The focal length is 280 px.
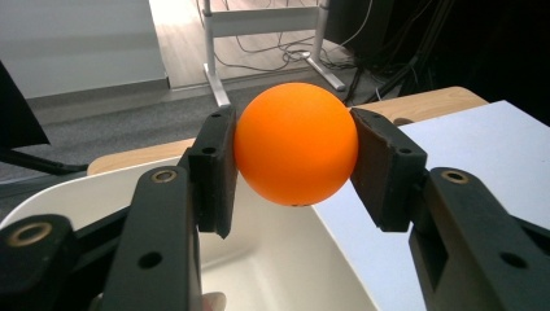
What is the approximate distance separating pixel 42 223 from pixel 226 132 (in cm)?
5.2

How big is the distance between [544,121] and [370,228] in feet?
4.311

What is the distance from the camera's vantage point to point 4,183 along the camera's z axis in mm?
1189

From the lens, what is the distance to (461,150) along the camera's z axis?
0.472 metres

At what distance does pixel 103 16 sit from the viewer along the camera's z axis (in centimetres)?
141.0

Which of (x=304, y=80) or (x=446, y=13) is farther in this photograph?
(x=304, y=80)

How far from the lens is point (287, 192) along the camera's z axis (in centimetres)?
9.8

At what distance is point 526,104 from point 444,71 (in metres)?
0.424

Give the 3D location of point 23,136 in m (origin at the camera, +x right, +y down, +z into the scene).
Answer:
(-0.977, -0.074, 1.087)

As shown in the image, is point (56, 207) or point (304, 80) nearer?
point (56, 207)

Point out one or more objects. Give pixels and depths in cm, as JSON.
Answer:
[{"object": "ball", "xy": [296, 141], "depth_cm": 9.2}]

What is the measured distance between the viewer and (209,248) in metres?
0.288

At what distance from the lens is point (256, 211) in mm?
272

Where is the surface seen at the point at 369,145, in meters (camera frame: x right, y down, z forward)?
(0.032, -0.003, 0.094)

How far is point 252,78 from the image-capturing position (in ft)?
6.436

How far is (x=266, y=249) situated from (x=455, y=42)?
161.2 centimetres

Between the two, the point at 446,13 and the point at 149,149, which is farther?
the point at 446,13

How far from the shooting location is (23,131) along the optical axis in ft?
3.526
